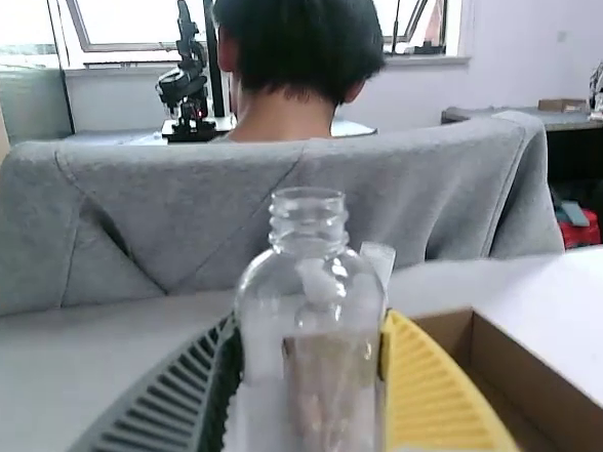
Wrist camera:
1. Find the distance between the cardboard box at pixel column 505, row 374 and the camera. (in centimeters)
32.8 cm
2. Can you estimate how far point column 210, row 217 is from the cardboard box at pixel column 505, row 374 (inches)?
9.9 in
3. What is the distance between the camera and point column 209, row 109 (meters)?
1.176 m
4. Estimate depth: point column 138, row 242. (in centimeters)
39.7 cm
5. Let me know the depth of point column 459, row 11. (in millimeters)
2234 mm
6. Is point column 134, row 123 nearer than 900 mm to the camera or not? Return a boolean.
false
